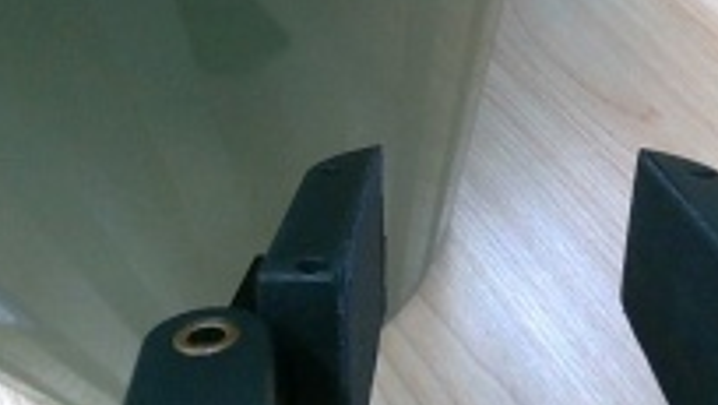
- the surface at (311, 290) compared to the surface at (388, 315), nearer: The surface at (311, 290).
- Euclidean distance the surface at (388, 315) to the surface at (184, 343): 0.145 m.
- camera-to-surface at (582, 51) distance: 0.269 m.
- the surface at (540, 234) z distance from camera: 0.229 m.
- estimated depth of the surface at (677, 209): 0.086 m.
